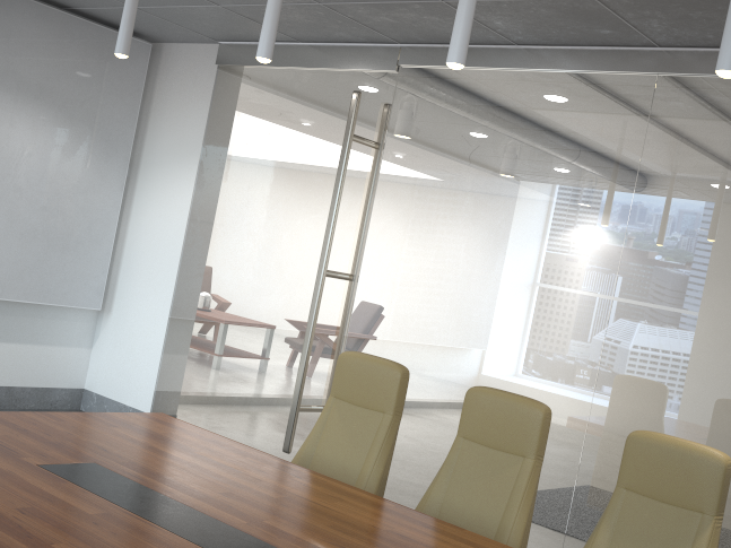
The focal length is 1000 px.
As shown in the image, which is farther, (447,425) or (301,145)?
(301,145)

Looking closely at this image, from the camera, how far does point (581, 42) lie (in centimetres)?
640

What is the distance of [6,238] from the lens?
825 cm

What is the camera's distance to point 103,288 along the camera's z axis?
908 centimetres

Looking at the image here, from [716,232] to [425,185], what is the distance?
2.11 metres

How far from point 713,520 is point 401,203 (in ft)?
12.5

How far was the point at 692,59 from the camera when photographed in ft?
19.8

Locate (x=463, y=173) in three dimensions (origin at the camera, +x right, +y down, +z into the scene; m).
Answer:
(0.68, -0.70, 6.98)

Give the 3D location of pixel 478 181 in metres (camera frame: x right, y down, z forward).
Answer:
(0.77, -0.64, 6.90)

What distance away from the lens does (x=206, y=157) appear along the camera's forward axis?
862cm

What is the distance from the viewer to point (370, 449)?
4.94 meters

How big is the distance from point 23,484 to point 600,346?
12.7ft

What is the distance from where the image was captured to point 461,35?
366 centimetres

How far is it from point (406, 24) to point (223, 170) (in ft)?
7.82

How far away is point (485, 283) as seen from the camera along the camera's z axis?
22.2 ft

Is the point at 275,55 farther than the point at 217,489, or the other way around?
the point at 275,55

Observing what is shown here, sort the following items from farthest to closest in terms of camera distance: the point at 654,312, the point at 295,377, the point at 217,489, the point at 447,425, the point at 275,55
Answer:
1. the point at 275,55
2. the point at 295,377
3. the point at 447,425
4. the point at 654,312
5. the point at 217,489

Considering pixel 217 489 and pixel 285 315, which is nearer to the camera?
pixel 217 489

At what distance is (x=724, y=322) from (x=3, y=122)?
18.7ft

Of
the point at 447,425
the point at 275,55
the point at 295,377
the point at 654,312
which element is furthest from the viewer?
the point at 275,55

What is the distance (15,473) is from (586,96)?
439 cm

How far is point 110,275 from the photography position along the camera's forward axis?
30.5ft

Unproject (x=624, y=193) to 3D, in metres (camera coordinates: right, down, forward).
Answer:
(1.60, -0.50, 6.24)
